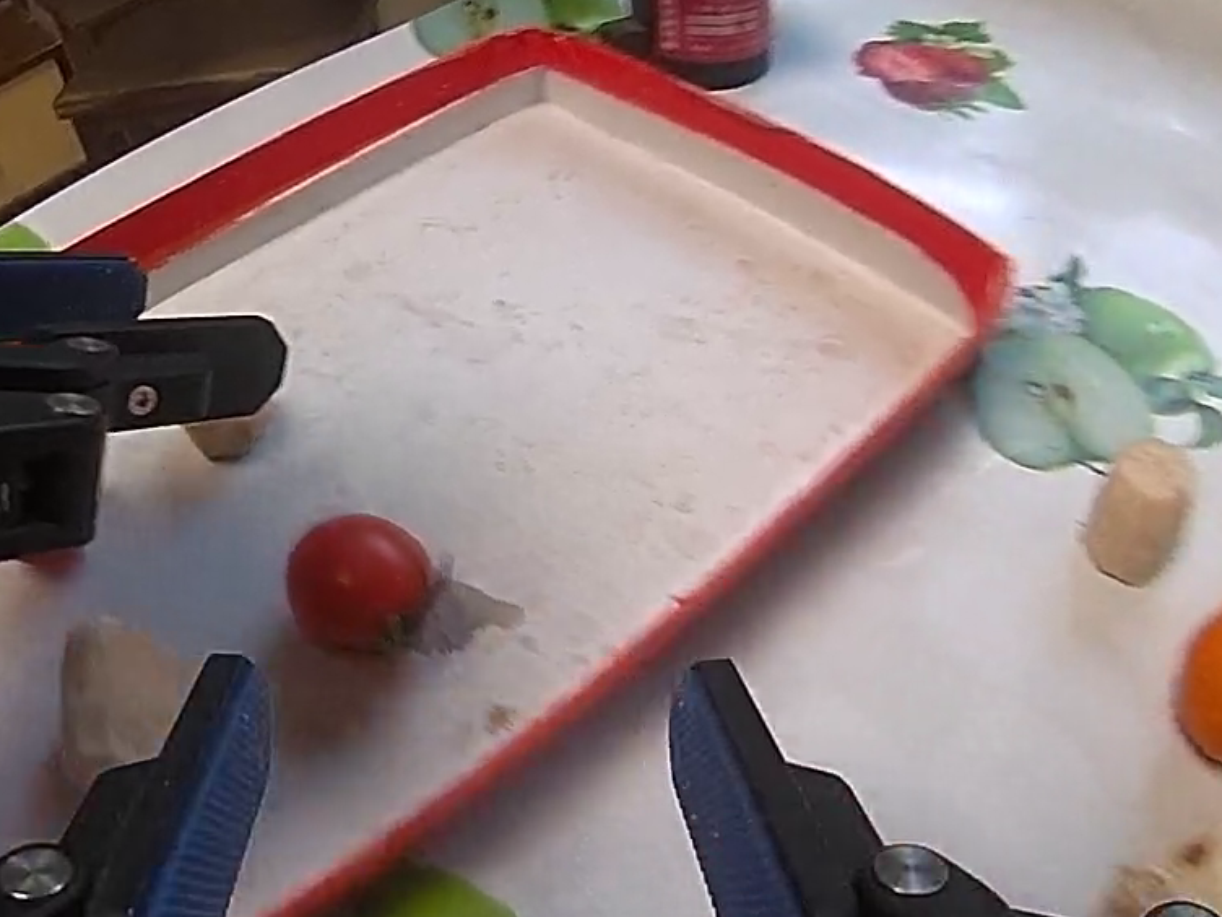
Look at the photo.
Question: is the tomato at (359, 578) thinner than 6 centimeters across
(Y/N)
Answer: Y

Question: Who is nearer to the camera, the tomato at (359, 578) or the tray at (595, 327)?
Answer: Of the tomato at (359, 578) and the tray at (595, 327), the camera is closer to the tomato.

